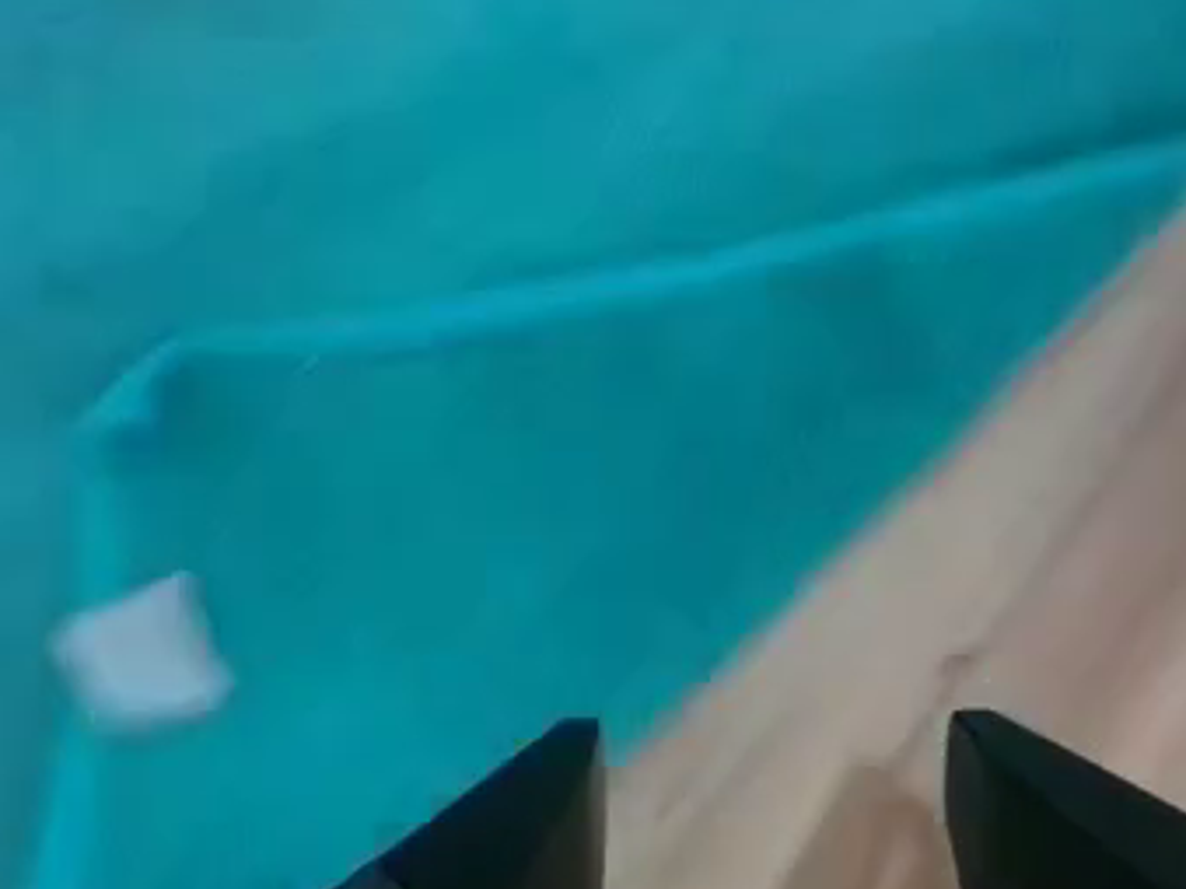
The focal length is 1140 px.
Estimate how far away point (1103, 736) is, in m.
0.206
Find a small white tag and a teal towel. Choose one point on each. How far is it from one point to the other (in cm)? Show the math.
Small white tag: pixel (141, 656), depth: about 18.9 cm
Teal towel: pixel (239, 383), depth: about 19.6 cm
Offset in the image plane: about 4.9 cm
Depth offset = 19.6 - 18.9 = 0.7 cm
Distance = sqrt(offset in the image plane^2 + depth offset^2) = sqrt(4.9^2 + 0.7^2) = 4.9 cm
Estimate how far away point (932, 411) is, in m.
0.210
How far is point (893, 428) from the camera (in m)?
0.209
